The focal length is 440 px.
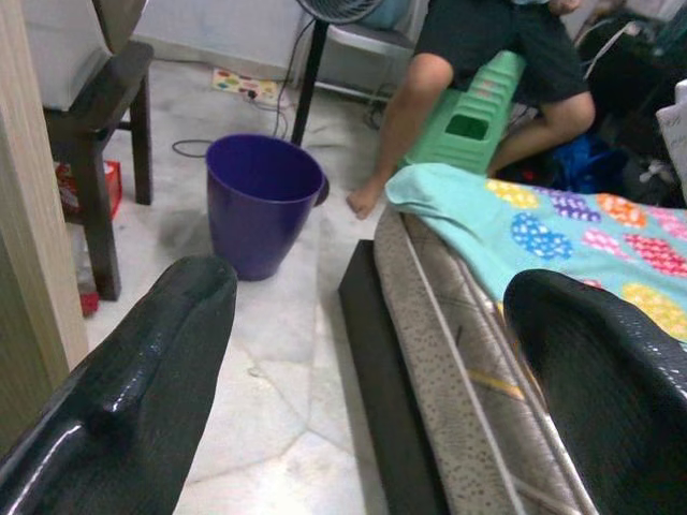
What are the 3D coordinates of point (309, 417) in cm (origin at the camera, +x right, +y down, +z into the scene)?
(-7.8, 35.0, 95.1)

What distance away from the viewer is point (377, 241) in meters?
1.012

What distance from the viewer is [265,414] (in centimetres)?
93.1

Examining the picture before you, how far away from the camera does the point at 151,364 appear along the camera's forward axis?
2.44 inches

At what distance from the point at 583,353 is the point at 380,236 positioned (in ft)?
3.053

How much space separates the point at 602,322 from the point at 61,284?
1.147 ft

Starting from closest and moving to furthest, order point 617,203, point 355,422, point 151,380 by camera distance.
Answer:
point 151,380 → point 355,422 → point 617,203

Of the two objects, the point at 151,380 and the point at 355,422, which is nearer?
the point at 151,380

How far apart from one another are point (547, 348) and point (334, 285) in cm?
118.0

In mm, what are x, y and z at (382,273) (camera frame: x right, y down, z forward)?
(80, 36, 962)

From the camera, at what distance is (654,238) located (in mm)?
1065

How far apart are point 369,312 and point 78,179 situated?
25.03 inches

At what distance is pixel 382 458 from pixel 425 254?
0.418 m

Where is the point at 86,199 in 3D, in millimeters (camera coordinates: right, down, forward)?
(-493, -109, 833)

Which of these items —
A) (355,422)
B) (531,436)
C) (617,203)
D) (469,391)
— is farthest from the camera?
(617,203)

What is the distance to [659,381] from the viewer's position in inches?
2.40

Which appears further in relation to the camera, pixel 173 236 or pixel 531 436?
pixel 173 236

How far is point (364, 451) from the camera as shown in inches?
36.51

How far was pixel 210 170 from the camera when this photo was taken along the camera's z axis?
104.5cm

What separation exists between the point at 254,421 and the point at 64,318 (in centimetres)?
64.9

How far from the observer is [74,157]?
2.525ft

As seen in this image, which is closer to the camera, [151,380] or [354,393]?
[151,380]

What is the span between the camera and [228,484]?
813 millimetres
